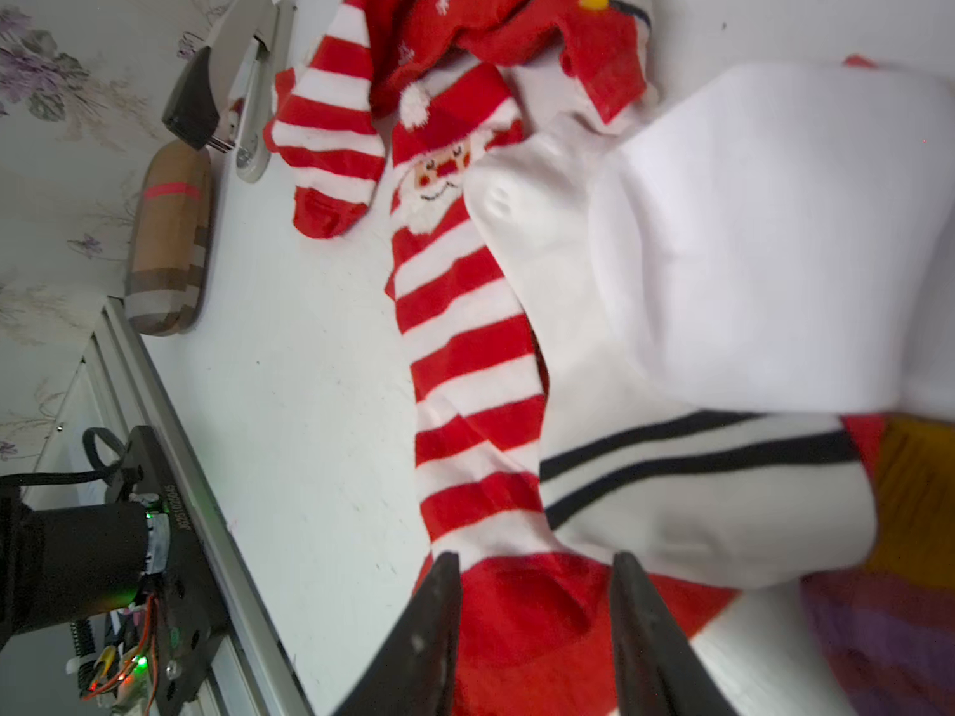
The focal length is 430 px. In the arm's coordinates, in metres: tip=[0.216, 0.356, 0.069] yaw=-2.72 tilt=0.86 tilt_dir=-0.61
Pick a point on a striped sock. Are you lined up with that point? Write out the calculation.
Striped sock: at (535, 613)
Where the gripper would land if lowered vertically: (594, 545)
Offset right in the picture ~ -0.025 m
Offset up in the picture ~ -0.023 m
Picture right, in the arm's axes = (cos(yaw), sin(yaw)) = (cos(-2.72), sin(-2.72)) = (-0.912, -0.409)
Picture up, in the arm's axes = (-sin(yaw), cos(yaw)) = (0.409, -0.912)
Move = offset right * picture right + offset up * picture up = -0.025 * (-0.912, -0.409) + (-0.023) * (0.409, -0.912) = (0.013, 0.031) m
Goal = tip + move = (0.216, 0.356) + (0.013, 0.031) = (0.229, 0.387) m
Length of the move = sqrt(0.013**2 + 0.031**2) = 0.034 m
Lined up (within 0.02 m)? 0.034 >= 0.02, so no
